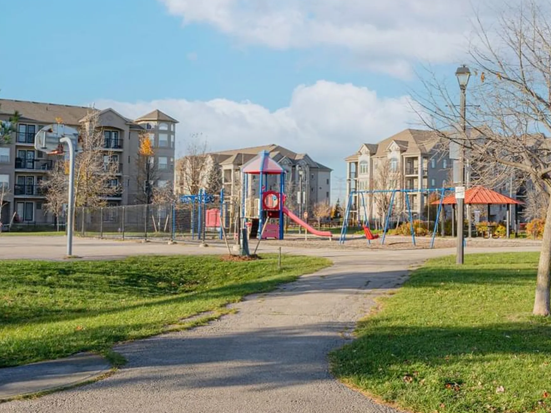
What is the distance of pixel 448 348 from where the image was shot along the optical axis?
8.92m

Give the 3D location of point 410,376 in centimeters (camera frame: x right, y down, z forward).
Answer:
(132, 165, 751)

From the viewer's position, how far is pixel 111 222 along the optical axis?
62.3 m

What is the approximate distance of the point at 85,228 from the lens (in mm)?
55712

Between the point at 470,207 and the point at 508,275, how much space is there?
157ft

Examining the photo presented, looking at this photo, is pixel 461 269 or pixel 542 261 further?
pixel 461 269

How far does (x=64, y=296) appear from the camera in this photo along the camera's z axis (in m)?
16.9

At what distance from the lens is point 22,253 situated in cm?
2752

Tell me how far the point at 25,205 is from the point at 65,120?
9319mm

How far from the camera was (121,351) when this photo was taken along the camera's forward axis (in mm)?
9165

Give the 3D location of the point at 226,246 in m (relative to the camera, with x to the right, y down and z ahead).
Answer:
(-2.06, 1.73, 34.94)

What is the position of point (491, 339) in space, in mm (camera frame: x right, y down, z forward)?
(2690, 1671, 9479)

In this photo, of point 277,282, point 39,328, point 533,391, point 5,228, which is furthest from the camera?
point 5,228

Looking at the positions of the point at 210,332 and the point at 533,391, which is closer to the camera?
the point at 533,391

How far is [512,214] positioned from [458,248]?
53.8 meters

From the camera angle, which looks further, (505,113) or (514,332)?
(505,113)

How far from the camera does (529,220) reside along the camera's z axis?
67.6m

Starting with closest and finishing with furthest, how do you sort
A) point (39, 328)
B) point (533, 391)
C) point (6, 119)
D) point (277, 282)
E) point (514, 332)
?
point (533, 391) → point (514, 332) → point (39, 328) → point (277, 282) → point (6, 119)

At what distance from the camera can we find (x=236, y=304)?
44.0 feet

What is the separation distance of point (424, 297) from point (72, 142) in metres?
21.6

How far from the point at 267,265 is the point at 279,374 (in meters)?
15.0

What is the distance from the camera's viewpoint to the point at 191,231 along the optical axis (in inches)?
2104

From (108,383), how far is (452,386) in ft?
10.3
